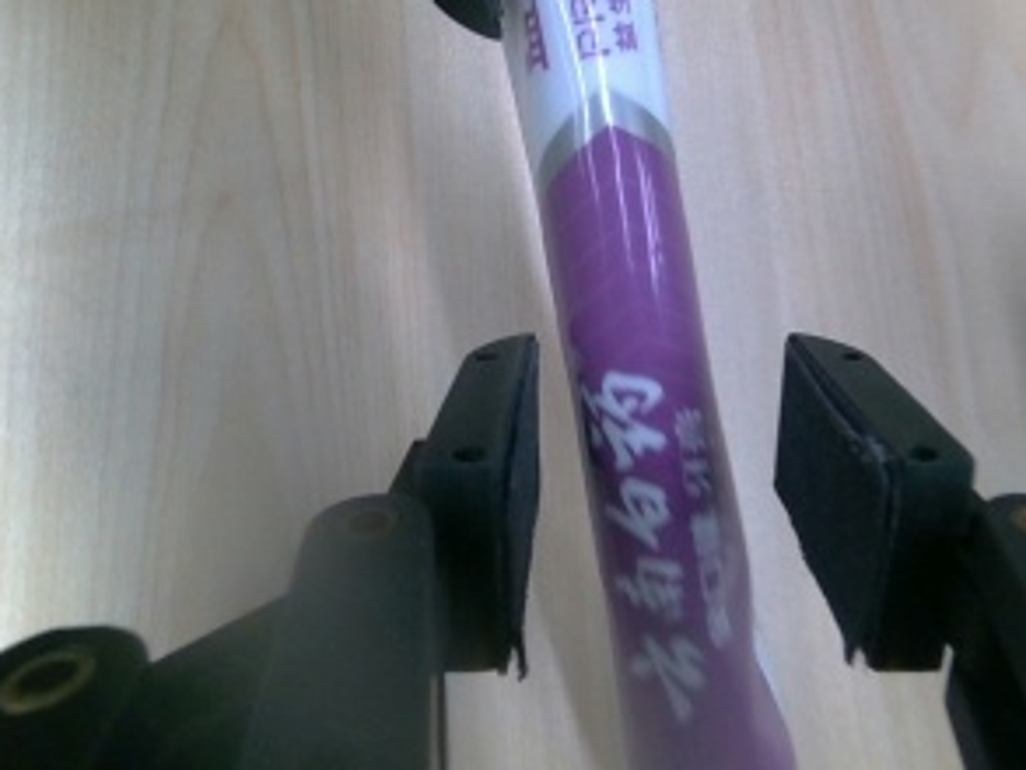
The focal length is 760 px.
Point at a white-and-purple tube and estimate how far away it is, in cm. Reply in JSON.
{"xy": [702, 715], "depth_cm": 8.2}
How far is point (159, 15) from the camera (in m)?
0.16
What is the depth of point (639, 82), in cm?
9.4
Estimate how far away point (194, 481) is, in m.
0.14
